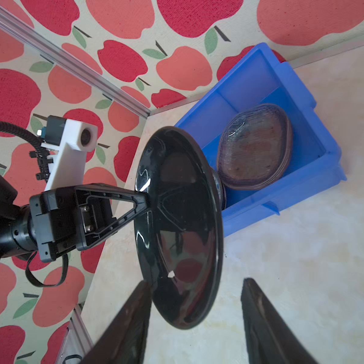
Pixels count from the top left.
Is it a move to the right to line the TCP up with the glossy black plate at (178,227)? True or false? false
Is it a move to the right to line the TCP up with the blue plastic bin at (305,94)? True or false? true
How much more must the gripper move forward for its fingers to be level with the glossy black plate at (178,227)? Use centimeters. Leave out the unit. 8.3
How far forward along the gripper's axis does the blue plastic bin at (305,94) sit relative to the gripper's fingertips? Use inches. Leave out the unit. 8.2
